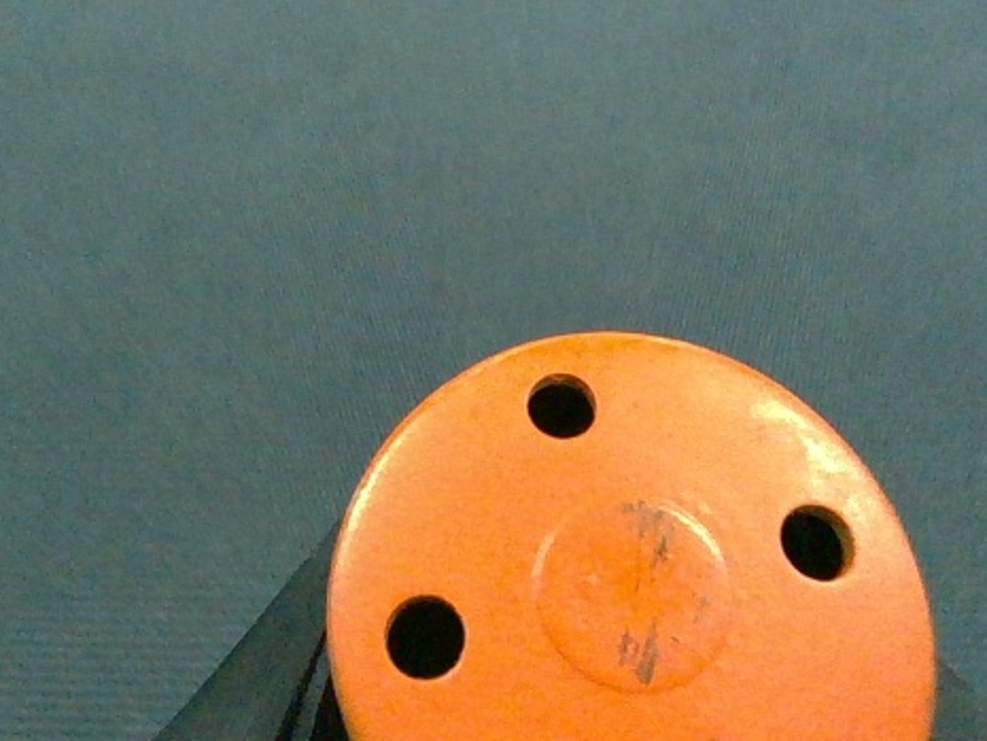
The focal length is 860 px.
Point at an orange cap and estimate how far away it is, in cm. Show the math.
Pixel: (635, 589)
Opposite edges: (332, 581), (920, 581)
Size in the image = 920 − 332 = 588 px
Physical size ≈ 4.7 cm
Depth = focal length × physical size / size in the image = 860 × 4.7 / 588 = 6.9 cm
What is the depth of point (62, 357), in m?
0.250
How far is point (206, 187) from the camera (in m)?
0.297
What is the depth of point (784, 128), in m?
0.314
